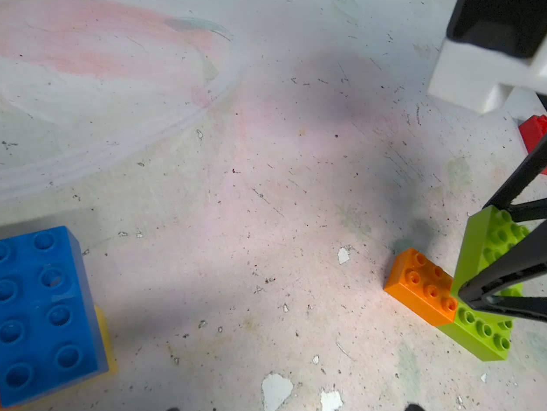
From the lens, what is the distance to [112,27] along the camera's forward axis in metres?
0.253

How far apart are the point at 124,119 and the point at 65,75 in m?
0.048

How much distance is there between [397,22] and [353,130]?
187 millimetres

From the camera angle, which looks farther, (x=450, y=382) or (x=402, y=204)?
(x=402, y=204)

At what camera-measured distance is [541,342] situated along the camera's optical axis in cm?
22.3

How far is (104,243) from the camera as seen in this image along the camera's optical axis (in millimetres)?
179

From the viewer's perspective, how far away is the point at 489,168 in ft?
0.987

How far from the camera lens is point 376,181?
0.829 feet

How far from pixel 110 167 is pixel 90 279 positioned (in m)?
0.069

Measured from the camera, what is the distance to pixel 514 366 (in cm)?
20.7

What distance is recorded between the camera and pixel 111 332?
0.159 m

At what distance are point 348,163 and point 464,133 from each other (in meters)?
0.160

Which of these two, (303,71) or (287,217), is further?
(303,71)

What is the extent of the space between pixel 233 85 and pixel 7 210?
17.1 cm

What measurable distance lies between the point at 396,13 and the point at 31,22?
1.196 ft

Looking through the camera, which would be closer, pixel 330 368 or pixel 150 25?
pixel 330 368

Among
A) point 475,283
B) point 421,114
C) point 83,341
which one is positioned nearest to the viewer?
point 83,341

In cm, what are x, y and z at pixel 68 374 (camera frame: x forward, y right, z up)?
(11.6, -8.1, -6.3)

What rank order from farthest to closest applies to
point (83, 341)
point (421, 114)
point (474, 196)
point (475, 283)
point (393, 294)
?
1. point (421, 114)
2. point (474, 196)
3. point (393, 294)
4. point (475, 283)
5. point (83, 341)

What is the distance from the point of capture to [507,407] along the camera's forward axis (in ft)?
0.624

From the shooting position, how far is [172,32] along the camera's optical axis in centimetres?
26.7

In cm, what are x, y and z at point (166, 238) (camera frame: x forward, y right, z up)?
(18.8, -6.6, -2.0)

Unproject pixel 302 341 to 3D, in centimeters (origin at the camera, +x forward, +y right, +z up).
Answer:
(17.8, 1.9, -8.2)
